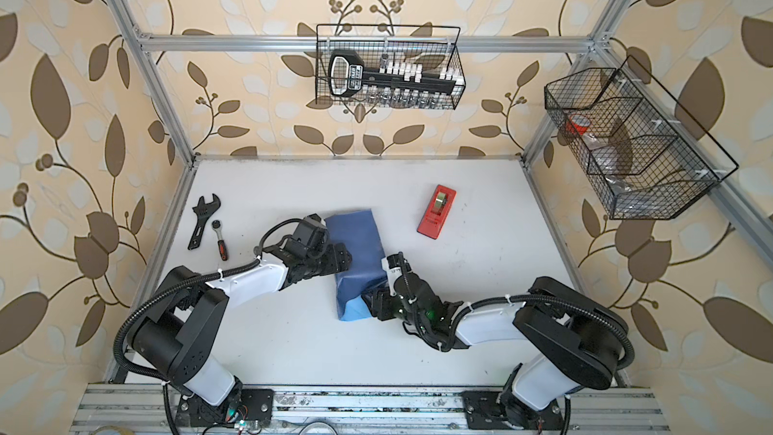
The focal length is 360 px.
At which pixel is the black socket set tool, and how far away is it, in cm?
(348, 74), 85.4 cm
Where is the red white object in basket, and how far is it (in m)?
(580, 126), 0.821 m
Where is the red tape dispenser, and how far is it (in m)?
(437, 209), 1.025 m
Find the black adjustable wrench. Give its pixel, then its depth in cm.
(204, 208), 108.3 cm
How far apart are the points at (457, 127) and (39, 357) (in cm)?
119.4
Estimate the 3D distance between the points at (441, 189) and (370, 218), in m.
0.236
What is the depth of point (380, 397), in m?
0.776
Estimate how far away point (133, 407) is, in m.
0.773
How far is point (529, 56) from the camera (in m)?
0.972
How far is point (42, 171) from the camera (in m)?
0.664
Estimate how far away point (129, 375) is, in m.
0.807
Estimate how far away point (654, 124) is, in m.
0.729
